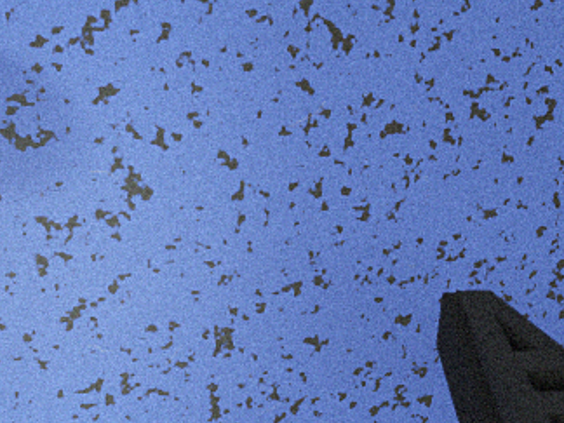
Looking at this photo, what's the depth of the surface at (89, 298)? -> 274 millimetres
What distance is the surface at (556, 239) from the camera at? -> 324 millimetres
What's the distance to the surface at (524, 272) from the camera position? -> 324 millimetres
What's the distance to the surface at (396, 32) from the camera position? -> 279 millimetres
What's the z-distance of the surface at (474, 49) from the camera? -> 289 millimetres
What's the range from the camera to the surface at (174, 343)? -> 288 millimetres
